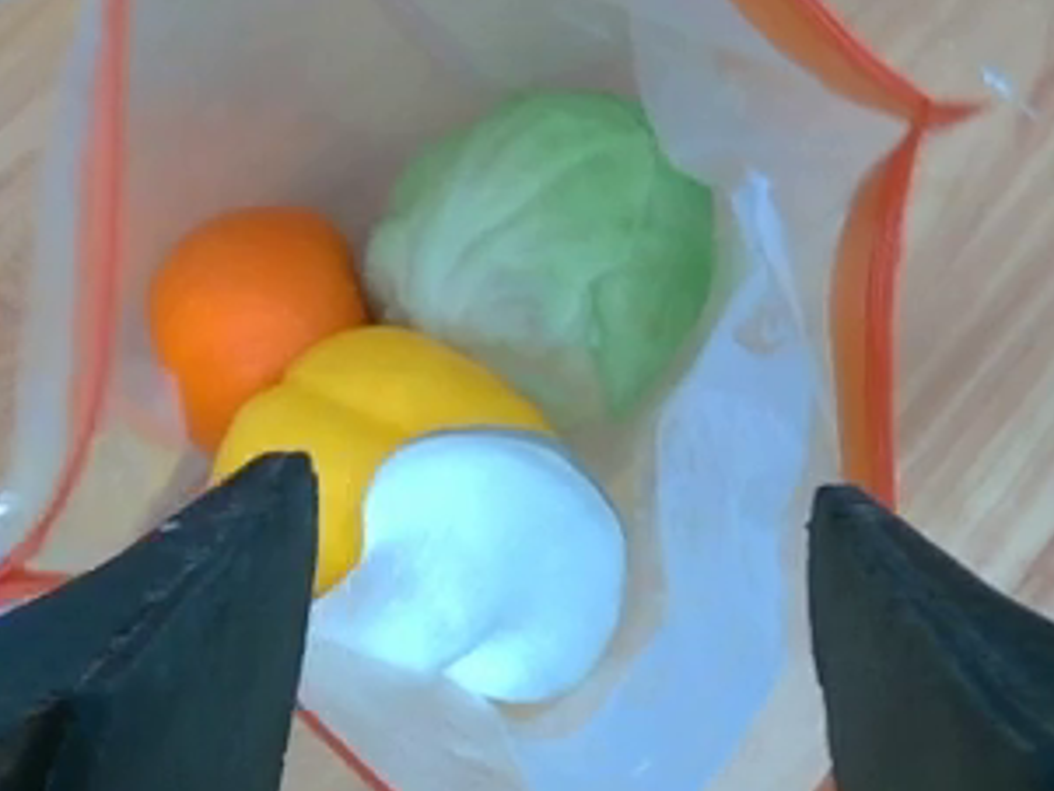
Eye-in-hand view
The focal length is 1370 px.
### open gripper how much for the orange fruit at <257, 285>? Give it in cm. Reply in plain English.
To grasp the orange fruit at <257, 285>, the gripper must open about 5.6 centimetres.

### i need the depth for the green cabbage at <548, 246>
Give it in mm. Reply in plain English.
Seen from the camera, the green cabbage at <548, 246> lies at a depth of 342 millimetres.

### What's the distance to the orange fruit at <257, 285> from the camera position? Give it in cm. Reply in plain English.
In this image, the depth of the orange fruit at <257, 285> is roughly 34.8 centimetres.

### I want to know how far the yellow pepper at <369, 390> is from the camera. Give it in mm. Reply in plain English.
Along the camera's viewing axis, the yellow pepper at <369, 390> is 312 millimetres out.

